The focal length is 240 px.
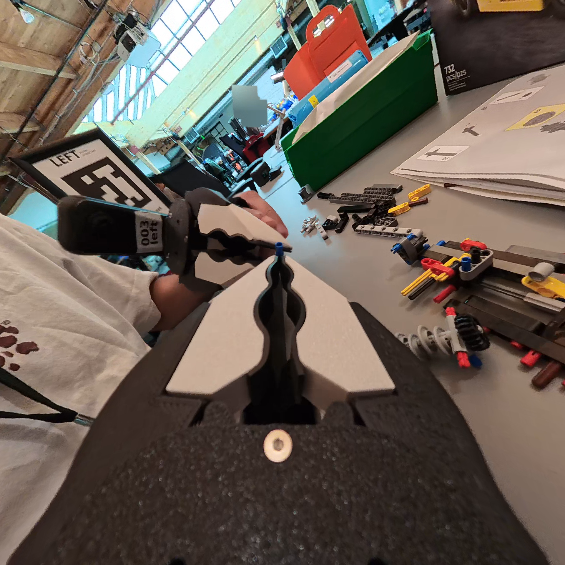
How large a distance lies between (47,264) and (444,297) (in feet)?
1.389

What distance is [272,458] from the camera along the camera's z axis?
0.049 m

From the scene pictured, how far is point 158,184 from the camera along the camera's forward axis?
1573 mm

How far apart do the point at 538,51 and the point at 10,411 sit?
66.3cm

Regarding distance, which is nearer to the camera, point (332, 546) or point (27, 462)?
point (332, 546)

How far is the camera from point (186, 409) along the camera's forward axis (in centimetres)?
6.0

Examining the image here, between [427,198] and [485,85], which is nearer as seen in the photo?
[427,198]

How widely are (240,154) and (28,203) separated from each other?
16.077ft

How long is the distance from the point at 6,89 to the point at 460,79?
5.761 meters

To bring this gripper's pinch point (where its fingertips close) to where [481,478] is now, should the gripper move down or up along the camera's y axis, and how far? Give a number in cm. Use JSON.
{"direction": "down", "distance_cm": 5.5}

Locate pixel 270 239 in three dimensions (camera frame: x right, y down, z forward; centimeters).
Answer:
(-0.8, -2.8, 15.7)

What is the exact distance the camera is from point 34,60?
3.274 meters

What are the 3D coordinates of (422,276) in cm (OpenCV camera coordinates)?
(11.2, -0.5, 18.9)

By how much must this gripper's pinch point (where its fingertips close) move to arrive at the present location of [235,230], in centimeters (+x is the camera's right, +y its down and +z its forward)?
(-3.4, -2.3, 2.2)

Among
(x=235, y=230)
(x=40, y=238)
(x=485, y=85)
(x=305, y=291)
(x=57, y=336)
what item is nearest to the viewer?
(x=305, y=291)

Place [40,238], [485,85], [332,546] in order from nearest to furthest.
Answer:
[332,546] < [40,238] < [485,85]

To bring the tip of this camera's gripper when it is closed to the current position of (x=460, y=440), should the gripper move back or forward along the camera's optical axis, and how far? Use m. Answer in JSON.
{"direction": "back", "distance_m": 0.099}

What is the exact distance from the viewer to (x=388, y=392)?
0.209 ft

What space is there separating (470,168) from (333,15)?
1.332 m

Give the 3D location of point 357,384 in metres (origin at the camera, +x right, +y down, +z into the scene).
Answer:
(0.021, 0.028, 0.065)

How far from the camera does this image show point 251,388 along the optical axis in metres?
0.071

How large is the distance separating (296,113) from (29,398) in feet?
4.063

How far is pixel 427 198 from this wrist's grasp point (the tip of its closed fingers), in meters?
0.208

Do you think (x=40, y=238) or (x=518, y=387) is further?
(x=40, y=238)

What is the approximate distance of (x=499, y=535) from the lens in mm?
41

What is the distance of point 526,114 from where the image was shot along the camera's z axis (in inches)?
10.04

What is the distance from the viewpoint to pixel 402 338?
0.529 feet
